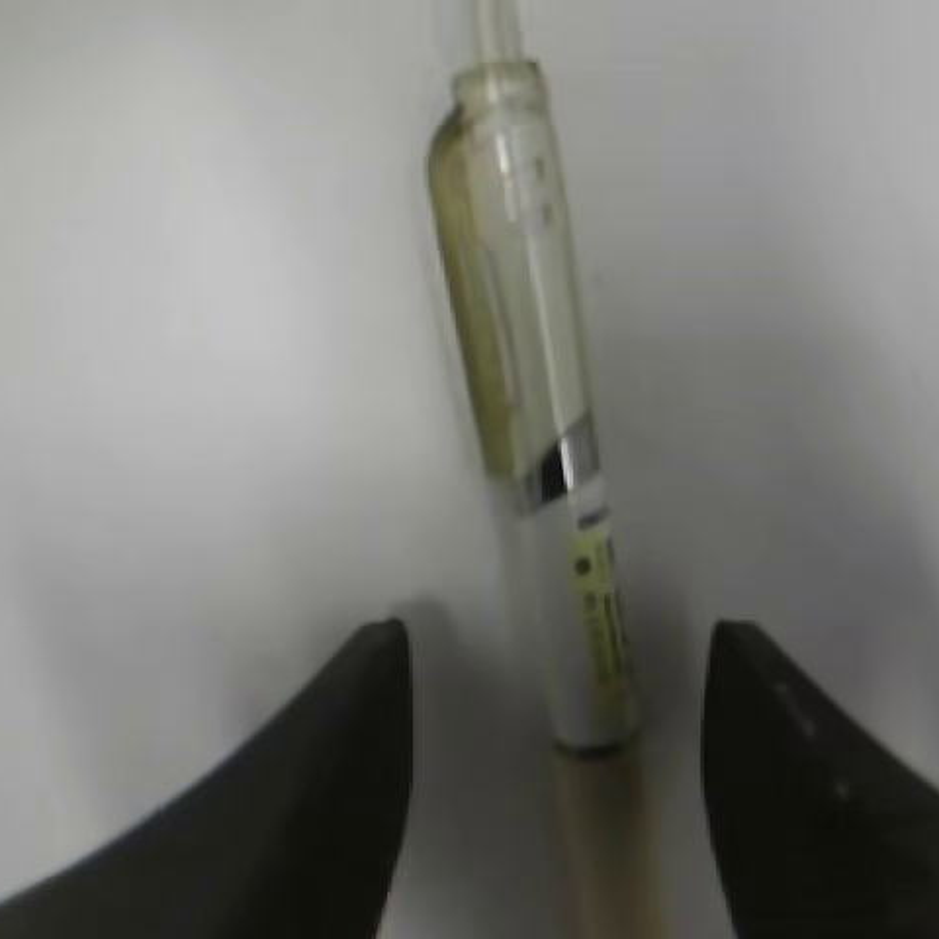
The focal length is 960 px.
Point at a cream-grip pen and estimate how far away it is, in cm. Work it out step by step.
Position in the image: (493, 167)
Opposite edges: (495, 480), (599, 463)
Size in the image = √((599 - 495)² + (480 - 463)²) = 105 px
Real size ≈ 1.3 cm
Depth = focal length × real size / size in the image = 960 × 1.3 / 105 = 11.9 cm
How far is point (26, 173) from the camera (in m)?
0.118
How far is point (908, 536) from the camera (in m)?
0.130
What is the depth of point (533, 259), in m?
0.113
